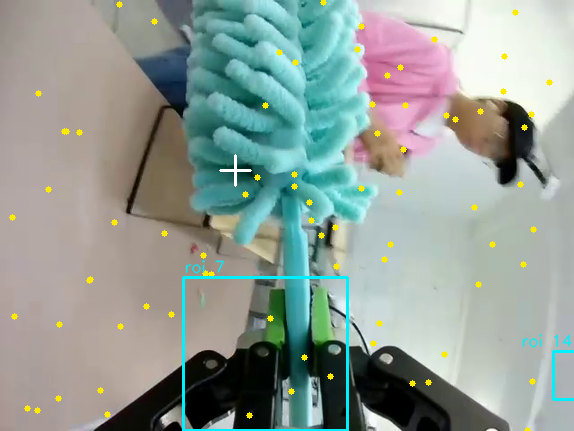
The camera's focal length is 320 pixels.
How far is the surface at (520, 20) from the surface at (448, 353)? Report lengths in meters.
about 3.81 metres

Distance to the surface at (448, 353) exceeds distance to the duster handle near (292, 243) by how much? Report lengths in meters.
about 3.57 metres

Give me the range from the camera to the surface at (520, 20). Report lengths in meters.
about 1.17 metres

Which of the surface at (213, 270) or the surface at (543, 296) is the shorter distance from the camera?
the surface at (213, 270)

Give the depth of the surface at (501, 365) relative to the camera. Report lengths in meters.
about 2.25 metres

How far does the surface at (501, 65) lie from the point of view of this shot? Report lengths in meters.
about 1.53 metres

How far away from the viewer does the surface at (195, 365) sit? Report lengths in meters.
about 0.09 metres

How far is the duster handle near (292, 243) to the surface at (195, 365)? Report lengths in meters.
about 0.06 metres

